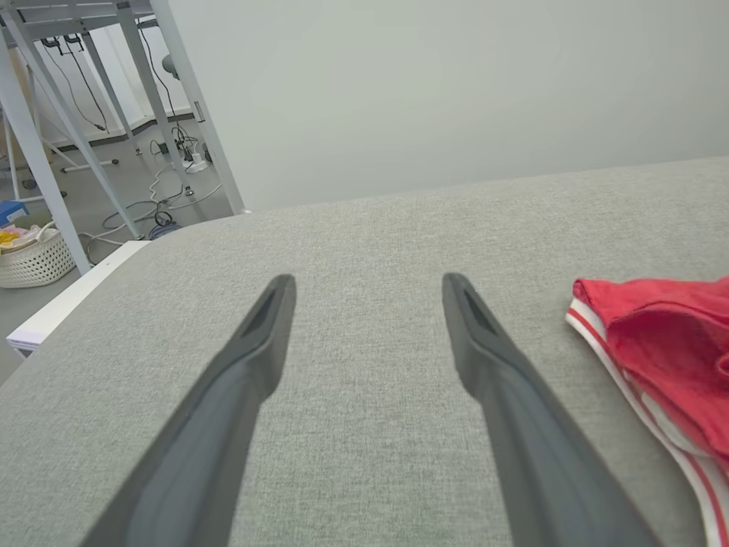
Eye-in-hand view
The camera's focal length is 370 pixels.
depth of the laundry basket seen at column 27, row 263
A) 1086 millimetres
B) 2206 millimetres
A

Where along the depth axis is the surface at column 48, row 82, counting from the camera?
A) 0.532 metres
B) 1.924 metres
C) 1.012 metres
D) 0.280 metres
C

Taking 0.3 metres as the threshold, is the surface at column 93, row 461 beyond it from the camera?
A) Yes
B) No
B

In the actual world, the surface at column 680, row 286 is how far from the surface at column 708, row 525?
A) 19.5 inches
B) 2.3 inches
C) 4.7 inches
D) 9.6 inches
C

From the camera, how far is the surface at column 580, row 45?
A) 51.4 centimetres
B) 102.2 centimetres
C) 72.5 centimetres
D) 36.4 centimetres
A

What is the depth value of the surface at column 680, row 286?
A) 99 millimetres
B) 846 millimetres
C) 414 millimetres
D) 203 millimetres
D

